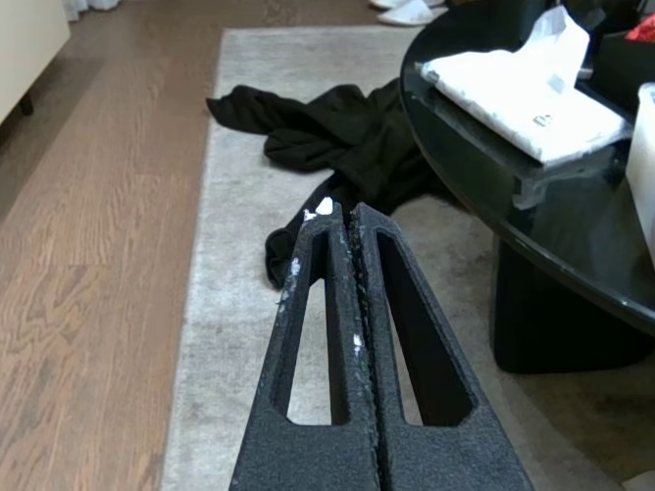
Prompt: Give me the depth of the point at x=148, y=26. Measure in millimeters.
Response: 2014

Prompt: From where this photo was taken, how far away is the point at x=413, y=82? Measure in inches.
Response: 29.3

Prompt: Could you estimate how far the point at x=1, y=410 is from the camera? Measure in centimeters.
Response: 90.1

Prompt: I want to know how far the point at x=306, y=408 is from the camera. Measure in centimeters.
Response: 88.1

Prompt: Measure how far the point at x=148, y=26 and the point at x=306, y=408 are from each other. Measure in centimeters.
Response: 154.7

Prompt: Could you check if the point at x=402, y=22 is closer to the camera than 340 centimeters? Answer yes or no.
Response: yes

